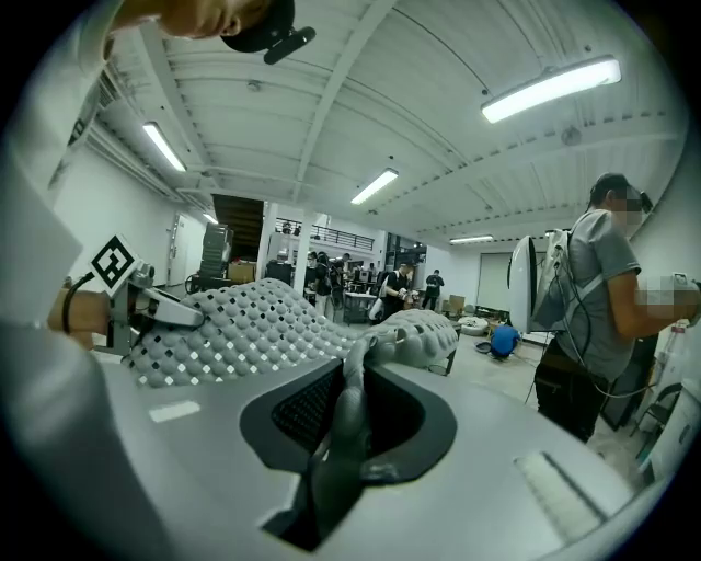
- Camera-to-point (467,369) range?
- Approx. 219 centimeters
- What's the z-distance of point (387,256) from the camera?
- Approx. 602 centimeters
- Distance from point (239,304) to point (387,256)?
- Approx. 600 centimeters
- Point (342,182) and point (285,176): distance?
- Approx. 103 centimeters
- does the camera sit more than 150 centimeters from point (285,176)
True or false?
- True
- what depth is point (431,259) at
- Approx. 504 centimeters
- Which is closer: point (233,183), point (239,304)?
- Point (239,304)
- Could you work out the distance between point (431,259) and point (233,183)?
- Approx. 561 centimeters
